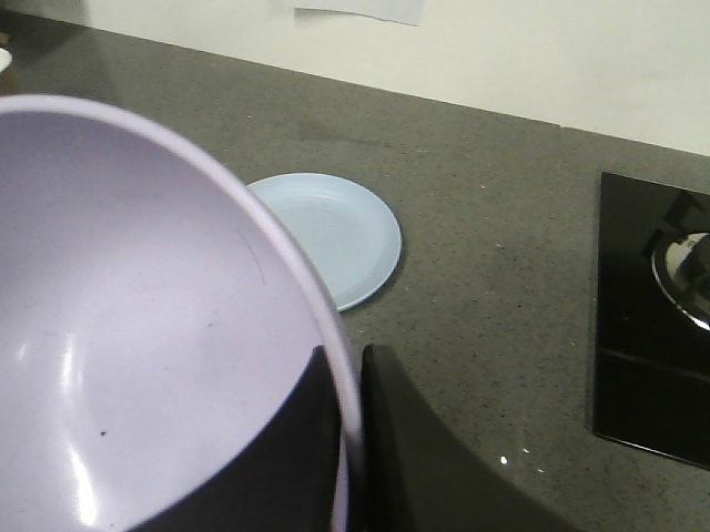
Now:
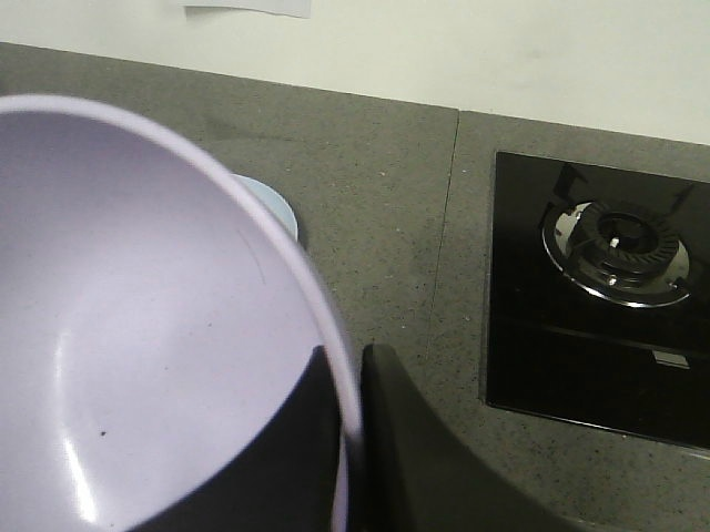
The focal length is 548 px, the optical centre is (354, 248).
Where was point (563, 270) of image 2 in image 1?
[675, 303]
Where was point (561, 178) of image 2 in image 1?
[674, 206]
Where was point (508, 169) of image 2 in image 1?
[614, 191]
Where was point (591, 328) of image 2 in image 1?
[705, 366]
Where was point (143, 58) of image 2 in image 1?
[248, 56]
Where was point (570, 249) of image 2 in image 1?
[686, 282]
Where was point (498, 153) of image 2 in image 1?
[603, 174]
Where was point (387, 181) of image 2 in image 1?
[487, 194]
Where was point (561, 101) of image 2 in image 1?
[673, 124]
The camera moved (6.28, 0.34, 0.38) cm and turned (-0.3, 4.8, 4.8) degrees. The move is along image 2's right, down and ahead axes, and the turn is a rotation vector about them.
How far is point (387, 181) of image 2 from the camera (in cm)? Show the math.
Same point in image 1: (487, 194)
Lens distortion: small
Without the rotation = (487, 194) rotated by (0.3, -4.8, -4.8) degrees = (434, 183)
Parallax in x = 434 - 387 = 47 px
Pixels from centre = 434 - 354 = 80 px
Depth = (focal length × move right - pixels from centre × move ahead) / parallax = (548 × 6.28 - 80 × 0.38) / 47 = (3441.44 - 30.4) / 47 = 3411.04 / 47 = 72.6 cm
